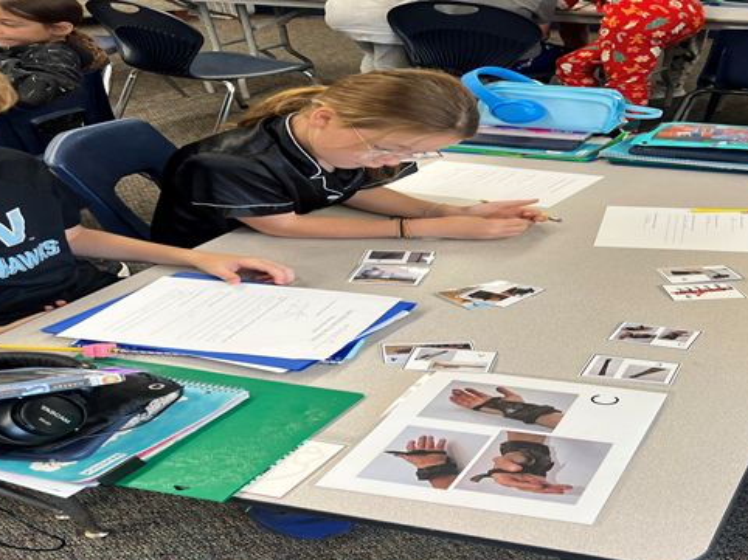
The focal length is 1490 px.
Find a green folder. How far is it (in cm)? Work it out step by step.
Pixel: (235, 435)
Opposite edges: (117, 484), (362, 394)
Apparent span = √((362 − 117)² + (484 − 394)²) = 261 px
Actual span ≈ 22.1 cm
Distance from the camera = focal length × actual span / apparent span = 1490 × 22.1 / 261 = 126.2 cm
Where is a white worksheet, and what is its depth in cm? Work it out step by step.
Pixel: (236, 318)
Opposite edges: (59, 334), (385, 312)
Apparent span = √((385 − 59)² + (334 − 312)²) = 327 px
Actual span ≈ 32.3 cm
Distance from the camera = focal length × actual span / apparent span = 1490 × 32.3 / 327 = 147.2 cm
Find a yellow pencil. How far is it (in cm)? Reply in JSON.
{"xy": [24, 348], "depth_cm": 142.3}
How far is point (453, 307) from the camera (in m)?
1.519
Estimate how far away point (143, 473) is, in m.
1.221
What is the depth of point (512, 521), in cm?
116.4
